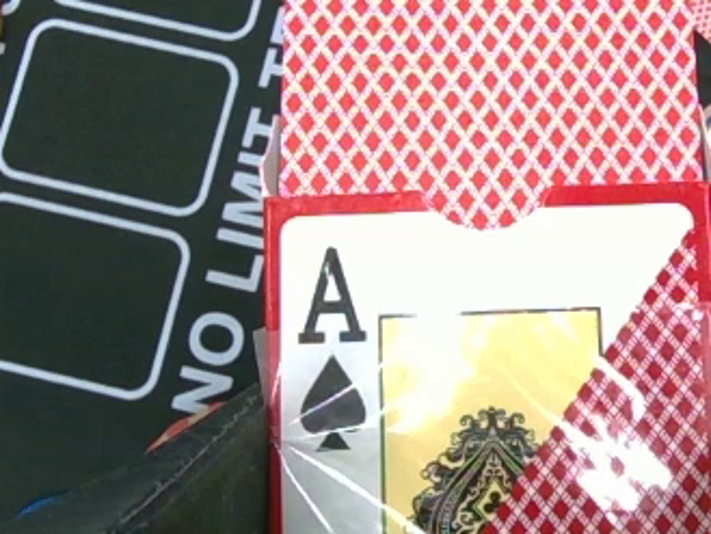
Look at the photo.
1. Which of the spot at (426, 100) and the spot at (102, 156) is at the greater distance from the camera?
the spot at (102, 156)
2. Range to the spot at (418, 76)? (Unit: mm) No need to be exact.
139mm
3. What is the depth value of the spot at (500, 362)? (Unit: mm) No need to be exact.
127mm
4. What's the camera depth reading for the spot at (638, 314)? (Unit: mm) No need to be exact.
124mm
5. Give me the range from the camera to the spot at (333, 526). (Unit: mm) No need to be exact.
127mm
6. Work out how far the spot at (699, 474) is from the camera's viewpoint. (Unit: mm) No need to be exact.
119mm
